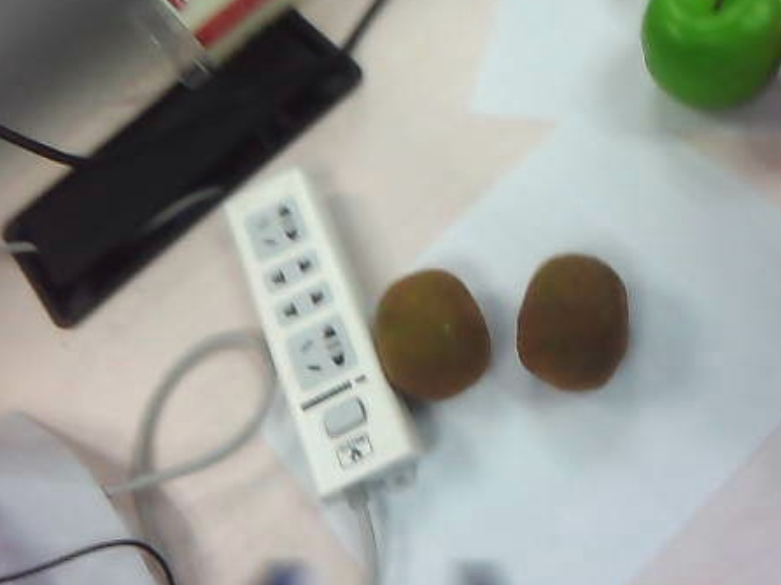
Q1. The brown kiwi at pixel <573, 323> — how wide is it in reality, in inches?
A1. around 2.2 in

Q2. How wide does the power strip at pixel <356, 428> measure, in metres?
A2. around 0.055 m

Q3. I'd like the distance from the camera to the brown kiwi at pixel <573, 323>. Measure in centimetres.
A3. around 39.2 cm

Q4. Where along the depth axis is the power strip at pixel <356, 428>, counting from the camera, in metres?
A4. around 0.412 m

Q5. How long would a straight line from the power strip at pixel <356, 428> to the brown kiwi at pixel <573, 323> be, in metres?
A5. around 0.125 m

